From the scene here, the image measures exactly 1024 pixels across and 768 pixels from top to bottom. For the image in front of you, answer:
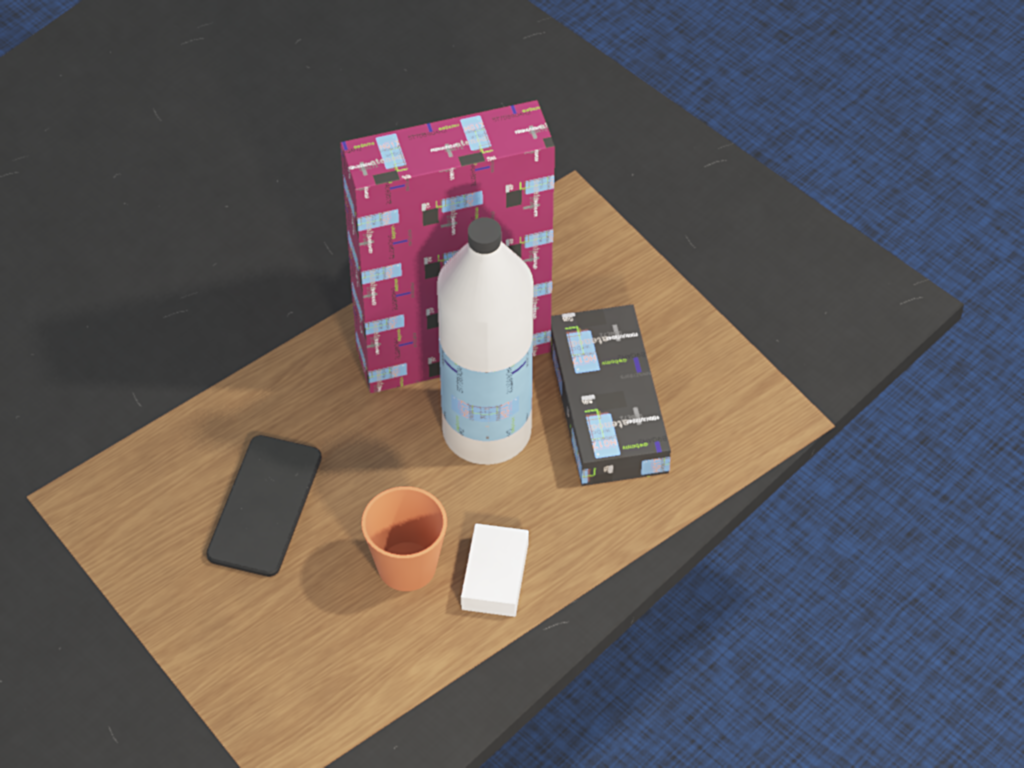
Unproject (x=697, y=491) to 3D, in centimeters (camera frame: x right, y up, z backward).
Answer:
(18.1, -10.5, -263.3)

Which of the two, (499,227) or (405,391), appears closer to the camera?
(499,227)

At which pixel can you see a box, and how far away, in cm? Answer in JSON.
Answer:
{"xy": [495, 570], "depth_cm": 255.2}

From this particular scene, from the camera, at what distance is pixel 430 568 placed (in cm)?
254.4

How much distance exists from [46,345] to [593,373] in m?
0.557

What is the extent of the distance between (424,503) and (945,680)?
3.391 ft

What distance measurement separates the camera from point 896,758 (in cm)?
327.4

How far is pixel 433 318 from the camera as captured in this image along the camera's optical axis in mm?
2630

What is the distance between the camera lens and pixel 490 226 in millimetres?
2427

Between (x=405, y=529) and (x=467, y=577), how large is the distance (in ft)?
0.266

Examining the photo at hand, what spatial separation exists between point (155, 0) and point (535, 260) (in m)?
0.666

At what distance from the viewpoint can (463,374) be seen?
2.538m

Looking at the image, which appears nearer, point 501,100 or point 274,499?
point 274,499

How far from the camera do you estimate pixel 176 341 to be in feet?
8.989

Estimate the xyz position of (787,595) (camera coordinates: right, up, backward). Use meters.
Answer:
(0.347, -0.267, -3.407)

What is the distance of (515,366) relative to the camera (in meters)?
2.536

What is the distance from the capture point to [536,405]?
8.835ft

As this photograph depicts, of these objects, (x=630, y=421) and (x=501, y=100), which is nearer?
(x=630, y=421)
